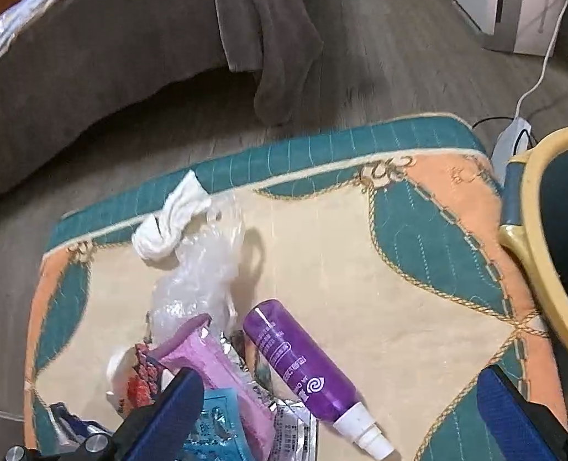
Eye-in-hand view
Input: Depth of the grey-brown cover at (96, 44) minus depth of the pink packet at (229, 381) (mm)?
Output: 425 mm.
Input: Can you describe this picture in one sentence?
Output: A purple tube with a white cap lies on a beige, green and orange cloth beside a pile of wrappers, clear plastic and a crumpled white item, with a wood-look floor and a grey-brown cover behind.
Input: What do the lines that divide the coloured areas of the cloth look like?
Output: They look like twisted golden rope or chain.
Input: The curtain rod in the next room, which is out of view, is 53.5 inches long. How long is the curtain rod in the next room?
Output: 53.5 inches
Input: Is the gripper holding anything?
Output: No, its fingers are apart with nothing held between them.
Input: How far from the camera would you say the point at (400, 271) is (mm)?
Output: 229 mm.
